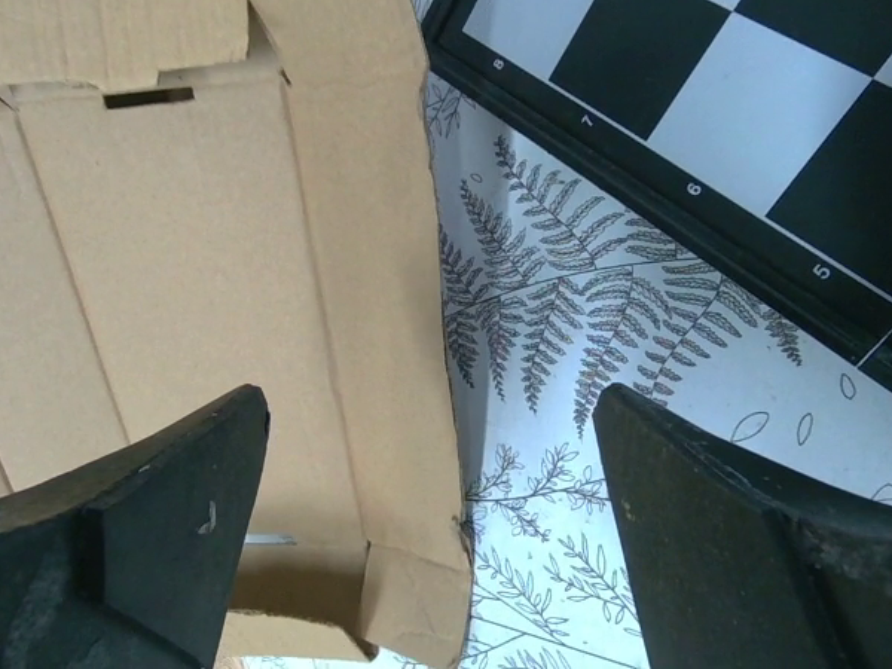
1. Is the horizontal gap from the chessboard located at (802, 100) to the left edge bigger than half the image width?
Yes
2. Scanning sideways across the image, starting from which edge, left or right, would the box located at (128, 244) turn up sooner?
Left
